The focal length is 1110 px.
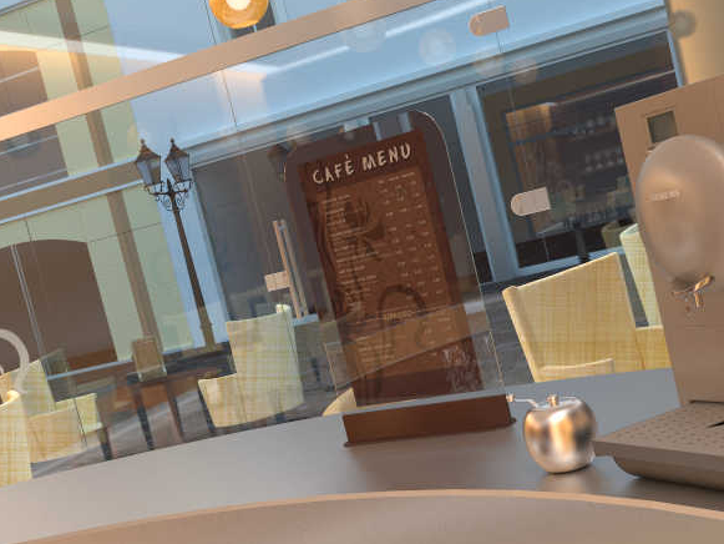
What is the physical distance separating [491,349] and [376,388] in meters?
0.19

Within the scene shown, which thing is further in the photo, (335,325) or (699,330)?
(335,325)

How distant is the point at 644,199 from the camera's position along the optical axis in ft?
3.19

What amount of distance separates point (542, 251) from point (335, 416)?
4.47m

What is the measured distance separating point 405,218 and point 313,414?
5.37 meters

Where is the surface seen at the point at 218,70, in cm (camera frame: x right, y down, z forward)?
(-85, -120, 664)

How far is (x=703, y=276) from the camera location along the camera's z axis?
94 centimetres

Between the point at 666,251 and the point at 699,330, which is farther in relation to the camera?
the point at 699,330

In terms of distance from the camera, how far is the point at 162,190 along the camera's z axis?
687 cm

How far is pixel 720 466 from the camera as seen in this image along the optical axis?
884mm

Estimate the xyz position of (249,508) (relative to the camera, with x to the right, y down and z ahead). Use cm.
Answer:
(-13, 28, 131)

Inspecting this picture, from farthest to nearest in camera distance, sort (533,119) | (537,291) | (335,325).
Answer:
(533,119)
(537,291)
(335,325)

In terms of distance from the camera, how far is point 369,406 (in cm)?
151

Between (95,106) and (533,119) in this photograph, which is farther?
(95,106)

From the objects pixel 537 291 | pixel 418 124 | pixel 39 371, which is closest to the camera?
pixel 418 124

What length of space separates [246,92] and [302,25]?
0.52 metres

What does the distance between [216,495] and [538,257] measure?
16.1 ft

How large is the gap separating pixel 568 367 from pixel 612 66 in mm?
2219

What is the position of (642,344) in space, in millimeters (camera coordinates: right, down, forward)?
(1216, 317, 4799)

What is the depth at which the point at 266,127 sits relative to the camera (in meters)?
6.59

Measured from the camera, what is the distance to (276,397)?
22.2ft

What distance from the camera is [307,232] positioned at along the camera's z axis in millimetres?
1523

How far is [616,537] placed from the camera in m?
0.98
